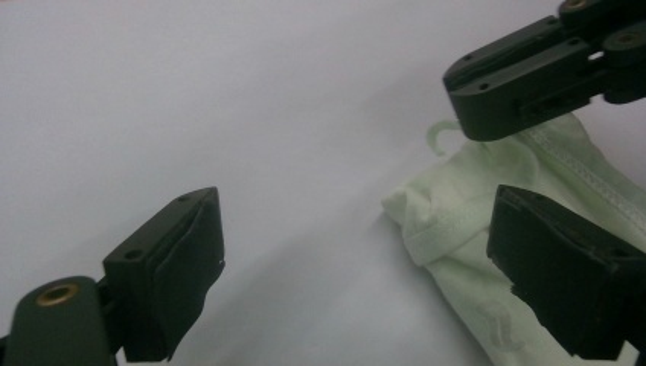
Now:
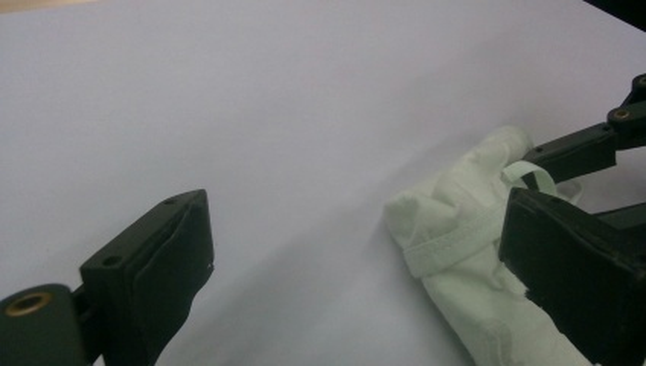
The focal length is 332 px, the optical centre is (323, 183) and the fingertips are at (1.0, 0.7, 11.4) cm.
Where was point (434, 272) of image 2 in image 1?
[435, 259]
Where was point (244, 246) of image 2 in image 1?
[250, 242]
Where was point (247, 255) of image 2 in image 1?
[253, 250]
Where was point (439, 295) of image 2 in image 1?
[441, 280]
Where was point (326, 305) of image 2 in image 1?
[333, 295]
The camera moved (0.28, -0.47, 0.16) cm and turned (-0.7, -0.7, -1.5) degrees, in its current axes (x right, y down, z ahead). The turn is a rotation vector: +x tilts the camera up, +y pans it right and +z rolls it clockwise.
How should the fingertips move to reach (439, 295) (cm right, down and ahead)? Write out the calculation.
Same point in image 1: (441, 280)
Lens distortion: small
With the camera's turn undone = (441, 280) rotated by (0.7, 0.7, 1.5) degrees = (443, 279)
Shift in y = 279 - 295 = -16 px
Pixels from centre = 279 - 183 = 96 px
Depth = (focal length * move down - pixels from centre * move ahead) / shift = (332 * (-0.47) - 96 * 0.16) / (-16) = (-156.04 - 15.36) / (-16) = -171.4 / (-16) = 10.7 cm
Right of the camera = (x - centre x) * depth / focal length = (439 - 323) * 10.7 / 332 = 3.7 cm
Down from the camera = (y - centre y) * depth / focal length = (295 - 183) * 10.7 / 332 = 3.6 cm
Offset = (right, down, depth) - fingertips = (3.7, 3.6, 10.7) - (1.0, 0.7, 11.4) = (2.7, 2.9, -0.7) cm
Between the fingers? no
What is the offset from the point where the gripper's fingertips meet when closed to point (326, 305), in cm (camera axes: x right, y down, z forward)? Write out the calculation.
Same point in image 1: (333, 295)
Lens distortion: small
With the camera's turn undone = (333, 295) rotated by (0.7, 0.7, 1.5) degrees = (334, 291)
Shift in y = 291 - 305 = -14 px
Pixels from centre = 291 - 183 = 108 px
Depth = (focal length * move down - pixels from centre * move ahead) / shift = (332 * (-0.47) - 108 * 0.16) / (-14) = (-156.04 - 17.28) / (-14) = -173.32 / (-14) = 12.4 cm
Right of the camera = (x - centre x) * depth / focal length = (326 - 323) * 12.4 / 332 = 0.1 cm
Down from the camera = (y - centre y) * depth / focal length = (305 - 183) * 12.4 / 332 = 4.6 cm
Offset = (right, down, depth) - fingertips = (0.1, 4.6, 12.4) - (1.0, 0.7, 11.4) = (-0.9, 3.9, 1.0) cm
Between the fingers? no
